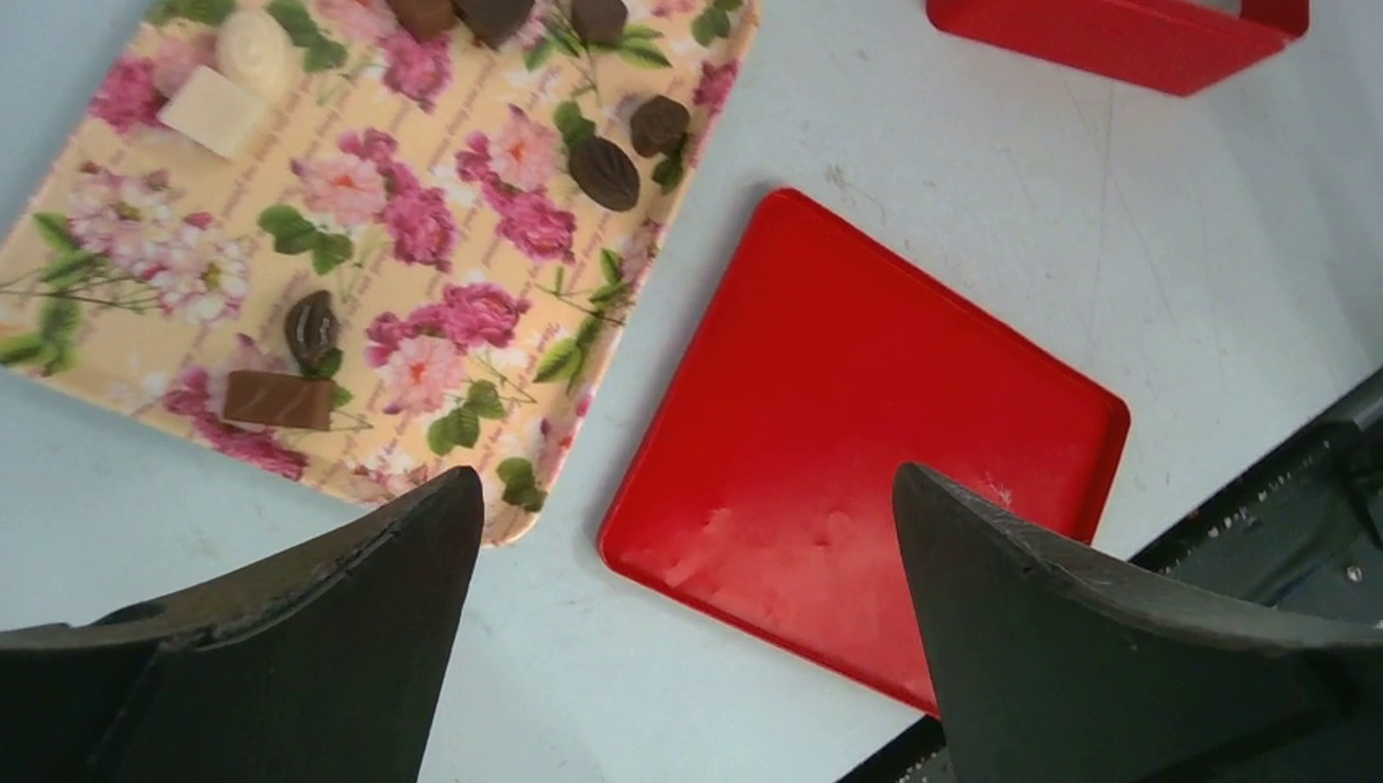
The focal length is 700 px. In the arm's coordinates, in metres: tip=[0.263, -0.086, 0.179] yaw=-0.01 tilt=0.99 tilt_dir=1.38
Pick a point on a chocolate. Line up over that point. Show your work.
Chocolate: at (271, 398)
Going straight down, the gripper lands at: (588, 464)
Error right in the image ≈ -0.124 m
Error up in the image ≈ 0.027 m
Image right, in the arm's axes = (cos(yaw), sin(yaw)) = (cos(-0.01), sin(-0.01)) = (1.000, -0.010)
Image up, in the arm's axes = (-sin(yaw), cos(yaw)) = (0.010, 1.000)
Move = error right × image right + error up × image up = -0.124 × (1.000, -0.010) + 0.027 × (0.010, 1.000) = (-0.124, 0.028) m
New position = tip + move = (0.263, -0.086) + (-0.124, 0.028) = (0.139, -0.058) m
Length of the move = √((-0.124)² + 0.028²) = 0.127 m
Already lined up (within 0.02 m)? 0.127 ≥ 0.02, so no
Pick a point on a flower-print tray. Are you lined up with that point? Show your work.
Flower-print tray: at (395, 199)
Going straight down, the gripper lands at: (588, 464)
Error right in the image ≈ -0.084 m
Error up in the image ≈ 0.112 m
Image right, in the arm's axes = (cos(yaw), sin(yaw)) = (cos(-0.01), sin(-0.01)) = (1.000, -0.010)
Image up, in the arm's axes = (-sin(yaw), cos(yaw)) = (0.010, 1.000)
Move = error right × image right + error up × image up = -0.084 × (1.000, -0.010) + 0.112 × (0.010, 1.000) = (-0.083, 0.113) m
New position = tip + move = (0.263, -0.086) + (-0.083, 0.113) = (0.180, 0.027) m
Length of the move = √((-0.083)² + 0.113²) = 0.140 m
Lined up (within 0.02 m)? 0.140 ≥ 0.02, so no
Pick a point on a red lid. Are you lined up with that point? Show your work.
Red lid: at (852, 374)
Going straight down, the gripper lands at: (588, 464)
Error right in the image ≈ 0.132 m
Error up in the image ≈ 0.044 m
Image right, in the arm's axes = (cos(yaw), sin(yaw)) = (cos(-0.01), sin(-0.01)) = (1.000, -0.010)
Image up, in the arm's axes = (-sin(yaw), cos(yaw)) = (0.010, 1.000)
Move = error right × image right + error up × image up = 0.132 × (1.000, -0.010) + 0.044 × (0.010, 1.000) = (0.132, 0.043) m
New position = tip + move = (0.263, -0.086) + (0.132, 0.043) = (0.395, -0.043) m
Length of the move = √(0.132² + 0.043²) = 0.139 m
Lined up (within 0.02 m)? 0.139 ≥ 0.02, so no
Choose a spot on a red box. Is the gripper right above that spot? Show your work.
Red box: at (1168, 44)
Going straight down, the gripper lands at: (588, 464)
Error right in the image ≈ 0.312 m
Error up in the image ≈ 0.228 m
Image right, in the arm's axes = (cos(yaw), sin(yaw)) = (cos(-0.01), sin(-0.01)) = (1.000, -0.010)
Image up, in the arm's axes = (-sin(yaw), cos(yaw)) = (0.010, 1.000)
Move = error right × image right + error up × image up = 0.312 × (1.000, -0.010) + 0.228 × (0.010, 1.000) = (0.314, 0.225) m
New position = tip + move = (0.263, -0.086) + (0.314, 0.225) = (0.577, 0.139) m
Length of the move = √(0.314² + 0.225²) = 0.386 m
Lined up (within 0.02 m)? 0.386 ≥ 0.02, so no
